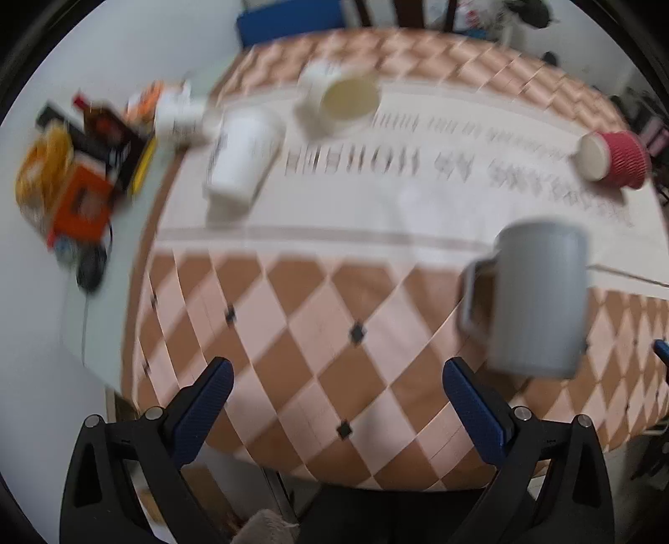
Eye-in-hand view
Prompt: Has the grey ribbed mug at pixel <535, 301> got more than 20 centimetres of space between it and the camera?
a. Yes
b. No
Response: b

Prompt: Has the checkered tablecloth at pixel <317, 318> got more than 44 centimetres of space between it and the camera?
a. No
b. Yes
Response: a

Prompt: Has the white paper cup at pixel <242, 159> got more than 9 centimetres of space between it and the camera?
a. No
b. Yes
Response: b

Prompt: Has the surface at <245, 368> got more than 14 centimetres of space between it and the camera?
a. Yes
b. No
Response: a

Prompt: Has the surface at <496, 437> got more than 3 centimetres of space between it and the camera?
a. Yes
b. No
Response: a

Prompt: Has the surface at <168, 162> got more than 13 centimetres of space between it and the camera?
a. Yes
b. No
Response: a

